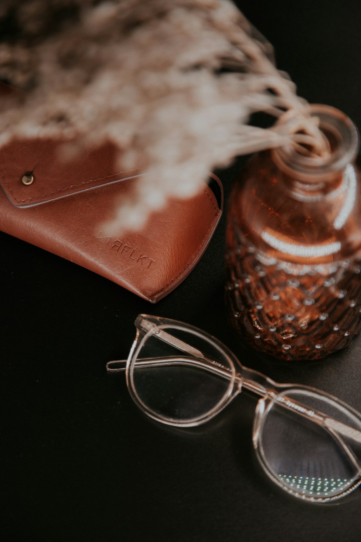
A string stretched from the embossed rflkt logo at 127,251 to the eyeglass lens at 179,375 would measure 2.5 in.
The scene depth at the eyeglass lens at 179,375 is 15.5 in.
In the real scene, the eyeglass rim at 195,332 and the point at 274,446 are separated by 2.5 in, point to point.
The scene depth at the embossed rflkt logo is 15.5 in.
A string stretched from the point at 27,195 to the point at 116,149 would measure 1.9 in.
The eyeglass rim at 195,332 lies at roughly 15.3 in from the camera.
